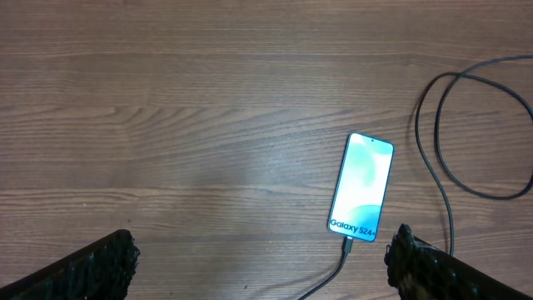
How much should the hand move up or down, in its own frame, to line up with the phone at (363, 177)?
Shift 150 millimetres down.
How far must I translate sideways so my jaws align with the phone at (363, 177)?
Maybe 149 millimetres to the right.
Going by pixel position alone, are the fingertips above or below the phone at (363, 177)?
In the image, the fingertips are below the phone at (363, 177).
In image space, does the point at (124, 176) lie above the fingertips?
Yes.
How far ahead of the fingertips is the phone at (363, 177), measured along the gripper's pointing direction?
About 287 millimetres, forward only.
